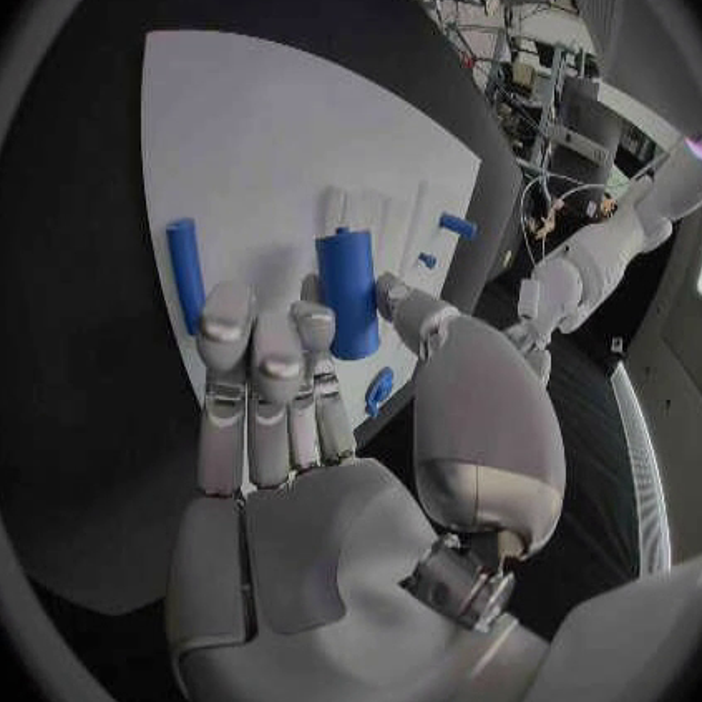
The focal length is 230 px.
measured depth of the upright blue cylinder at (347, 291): 4.8 inches.
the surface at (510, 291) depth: 90.9 inches.
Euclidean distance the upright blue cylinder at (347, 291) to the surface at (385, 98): 4.8 inches.
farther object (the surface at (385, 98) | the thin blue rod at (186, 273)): The surface at (385, 98).
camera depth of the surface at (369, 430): 19.5 inches.
